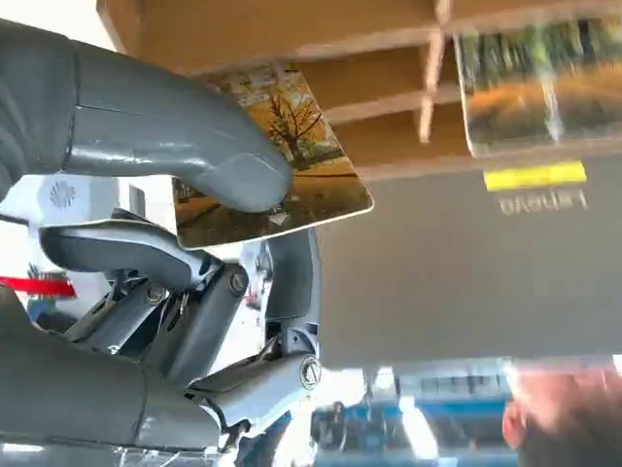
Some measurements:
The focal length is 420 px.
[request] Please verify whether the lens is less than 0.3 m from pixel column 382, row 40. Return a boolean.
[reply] true
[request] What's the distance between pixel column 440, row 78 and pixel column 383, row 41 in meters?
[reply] 0.036
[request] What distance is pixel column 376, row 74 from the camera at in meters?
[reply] 0.173
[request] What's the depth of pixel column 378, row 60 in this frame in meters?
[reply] 0.175
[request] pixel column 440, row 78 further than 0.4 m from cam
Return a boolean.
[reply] false
